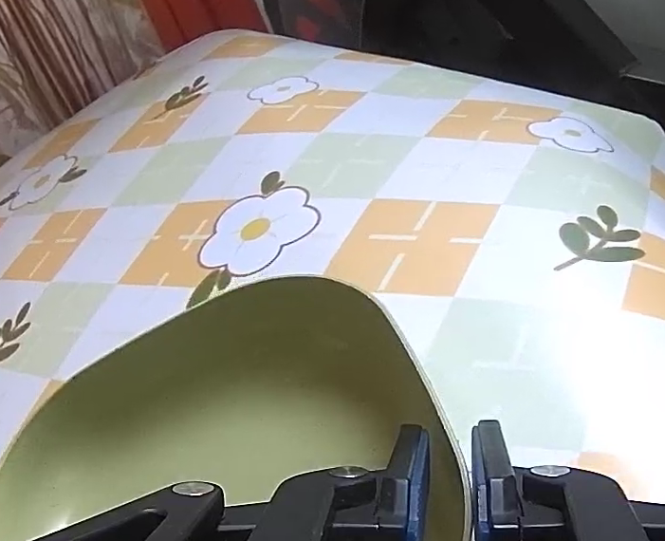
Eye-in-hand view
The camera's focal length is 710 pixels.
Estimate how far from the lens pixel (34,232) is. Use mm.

roughly 408 mm

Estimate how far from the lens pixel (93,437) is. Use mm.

roughly 201 mm

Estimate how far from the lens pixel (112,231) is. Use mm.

roughly 365 mm

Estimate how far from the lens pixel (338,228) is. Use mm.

roughly 290 mm

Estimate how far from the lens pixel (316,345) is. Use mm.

roughly 198 mm

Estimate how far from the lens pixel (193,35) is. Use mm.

roughly 691 mm

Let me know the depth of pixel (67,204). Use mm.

roughly 415 mm

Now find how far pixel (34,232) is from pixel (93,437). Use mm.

roughly 245 mm

